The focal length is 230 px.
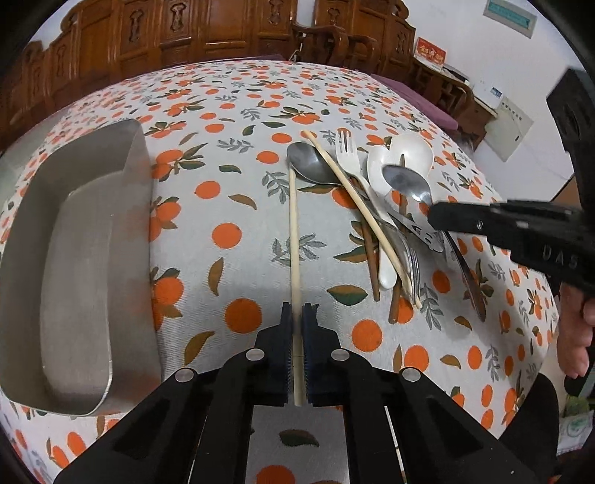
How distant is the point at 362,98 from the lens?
0.357m

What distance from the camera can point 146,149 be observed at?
0.144 m

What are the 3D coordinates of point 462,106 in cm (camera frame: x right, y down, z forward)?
(87.9, -78.1, 78.7)

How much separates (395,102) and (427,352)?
50.5 centimetres

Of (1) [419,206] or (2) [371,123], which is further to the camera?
(2) [371,123]

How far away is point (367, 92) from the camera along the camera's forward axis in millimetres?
394

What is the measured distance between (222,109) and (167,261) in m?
0.225

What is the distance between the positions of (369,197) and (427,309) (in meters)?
0.104

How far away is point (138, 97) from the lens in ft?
0.863

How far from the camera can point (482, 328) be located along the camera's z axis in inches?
5.78

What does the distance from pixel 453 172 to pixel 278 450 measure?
15.21 inches

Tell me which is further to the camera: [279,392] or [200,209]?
[200,209]

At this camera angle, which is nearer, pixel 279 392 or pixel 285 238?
pixel 279 392

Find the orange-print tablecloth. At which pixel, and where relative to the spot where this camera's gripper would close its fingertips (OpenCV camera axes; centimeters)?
(231, 93), offset (-10.1, -28.1, 14.8)

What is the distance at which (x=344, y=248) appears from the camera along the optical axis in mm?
163

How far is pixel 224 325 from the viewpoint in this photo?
0.398 feet

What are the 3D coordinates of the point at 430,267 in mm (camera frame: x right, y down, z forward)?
(112, 12, 169)

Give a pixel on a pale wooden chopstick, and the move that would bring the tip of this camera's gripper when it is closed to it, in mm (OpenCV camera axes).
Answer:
(293, 231), offset (-2, -50, 31)

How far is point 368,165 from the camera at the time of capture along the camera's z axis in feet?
0.670

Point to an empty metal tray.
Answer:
[74,260]
